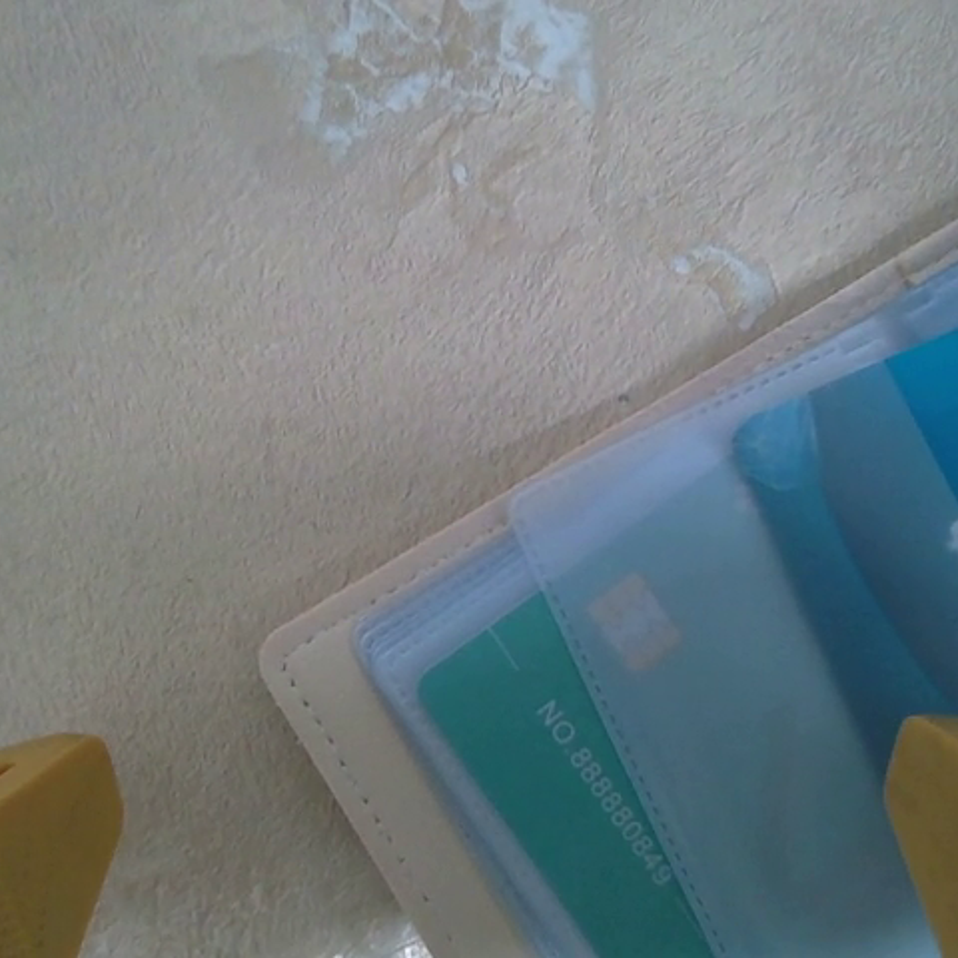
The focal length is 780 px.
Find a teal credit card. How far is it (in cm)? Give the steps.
Position in the image: (505, 699)
Endpoints: (512, 829), (625, 775)
Apparent size = √((625 - 512)² + (829 - 775)²) = 125 px
Real size ≈ 1.8 cm
Depth = focal length × real size / apparent size = 780 × 1.8 / 125 = 11.2 cm
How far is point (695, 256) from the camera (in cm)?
10.9
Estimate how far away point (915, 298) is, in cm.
10.7
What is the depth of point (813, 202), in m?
0.11
